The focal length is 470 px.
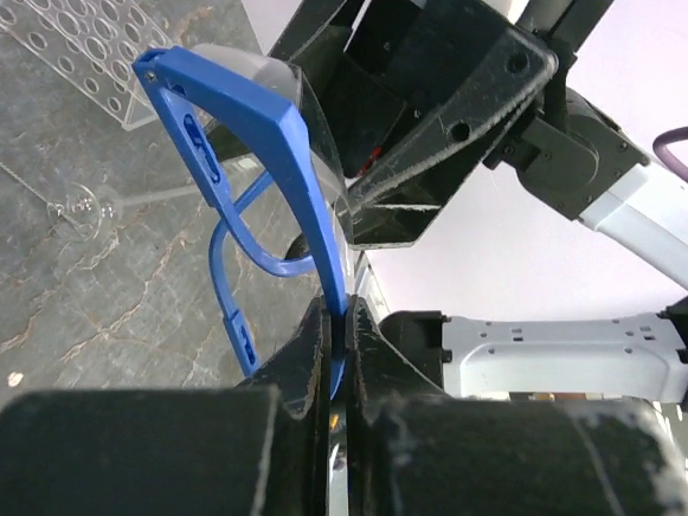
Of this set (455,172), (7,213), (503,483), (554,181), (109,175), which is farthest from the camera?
(109,175)

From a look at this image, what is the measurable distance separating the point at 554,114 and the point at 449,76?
102 millimetres

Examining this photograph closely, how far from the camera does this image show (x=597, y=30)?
510 mm

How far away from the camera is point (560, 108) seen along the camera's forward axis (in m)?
0.259

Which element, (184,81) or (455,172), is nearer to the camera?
(184,81)

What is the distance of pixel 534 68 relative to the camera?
16.9cm

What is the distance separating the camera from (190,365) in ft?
1.119

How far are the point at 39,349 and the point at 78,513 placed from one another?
10.14 inches

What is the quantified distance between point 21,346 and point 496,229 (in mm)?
604

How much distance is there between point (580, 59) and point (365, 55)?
1.437ft

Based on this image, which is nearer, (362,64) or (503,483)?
(503,483)

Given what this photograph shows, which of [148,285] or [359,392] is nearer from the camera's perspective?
[359,392]

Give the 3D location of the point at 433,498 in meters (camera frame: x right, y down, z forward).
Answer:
(0.006, 0.016, 0.030)

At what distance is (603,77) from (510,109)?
1.510 feet

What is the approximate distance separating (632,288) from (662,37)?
350 mm

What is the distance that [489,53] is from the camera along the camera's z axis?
6.88 inches

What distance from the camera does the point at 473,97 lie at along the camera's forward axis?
0.175m

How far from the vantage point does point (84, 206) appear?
0.943 feet

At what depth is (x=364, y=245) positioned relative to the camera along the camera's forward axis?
20.3 centimetres

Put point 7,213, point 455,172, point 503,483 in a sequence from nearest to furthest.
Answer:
point 503,483 → point 455,172 → point 7,213

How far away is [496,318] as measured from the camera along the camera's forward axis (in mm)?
768

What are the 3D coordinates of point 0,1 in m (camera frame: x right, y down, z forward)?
(-0.194, -0.145, 0.258)

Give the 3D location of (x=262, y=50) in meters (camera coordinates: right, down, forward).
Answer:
(-0.104, -0.265, 0.585)
